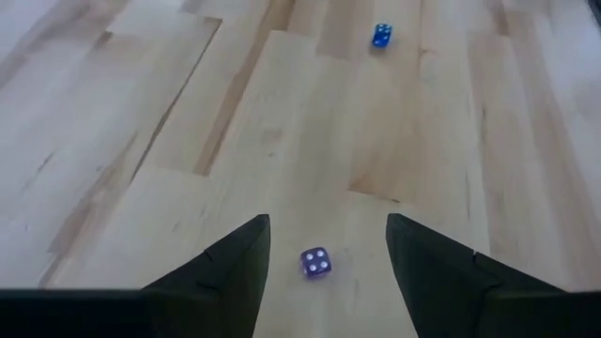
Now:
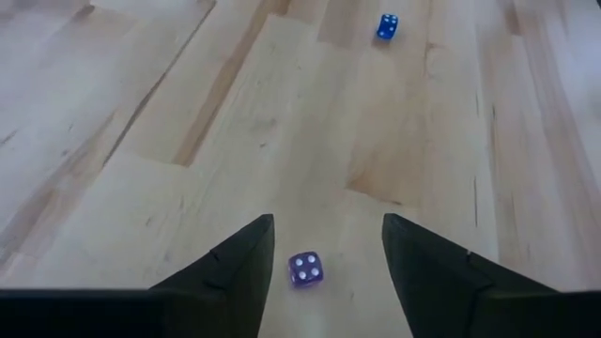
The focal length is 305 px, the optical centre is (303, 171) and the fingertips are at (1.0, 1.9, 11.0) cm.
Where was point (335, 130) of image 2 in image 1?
[337, 137]
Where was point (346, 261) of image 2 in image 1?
[351, 255]
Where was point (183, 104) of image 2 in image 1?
[198, 120]
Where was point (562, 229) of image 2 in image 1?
[548, 220]
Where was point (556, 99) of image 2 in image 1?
[544, 97]
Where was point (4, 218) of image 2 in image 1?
[52, 229]
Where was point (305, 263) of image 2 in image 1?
[315, 257]
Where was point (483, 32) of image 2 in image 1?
[473, 35]
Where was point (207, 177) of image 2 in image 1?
[224, 185]
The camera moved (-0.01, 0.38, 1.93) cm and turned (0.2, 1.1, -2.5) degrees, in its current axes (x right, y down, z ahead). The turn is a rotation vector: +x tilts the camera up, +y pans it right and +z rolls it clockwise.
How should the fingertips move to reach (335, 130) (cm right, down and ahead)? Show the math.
Same point in image 1: (337, 137)
Lens distortion: small, but the parallax is too slight for a reliable depth
Depth by eye ≈ 19.5 cm
Right of the camera = (x - centre x) · depth / focal length = (335 - 303) · 19.5 / 305 = 2.0 cm
Down from the camera = (y - centre y) · depth / focal length = (130 - 171) · 19.5 / 305 = -2.6 cm
Offset = (right, down, depth) - fingertips = (2.0, -2.6, 19.5) - (1.0, 1.9, 11.0) = (1.0, -4.5, 8.5) cm
Between the fingers? no
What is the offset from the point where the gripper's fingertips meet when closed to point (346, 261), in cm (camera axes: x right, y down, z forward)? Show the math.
Same point in image 1: (351, 255)
Lens distortion: small
Without the rotation = (351, 255) rotated by (-0.2, -1.1, 2.5) degrees = (341, 258)
Shift in x = 341 - 346 = -5 px, too small to triangulate
Depth by eye ≈ 15.3 cm
Right of the camera = (x - centre x) · depth / focal length = (346 - 303) · 15.3 / 305 = 2.2 cm
Down from the camera = (y - centre y) · depth / focal length = (261 - 171) · 15.3 / 305 = 4.5 cm
Offset = (right, down, depth) - fingertips = (2.2, 4.5, 15.3) - (1.0, 1.9, 11.0) = (1.2, 2.6, 4.3) cm
Between the fingers? no
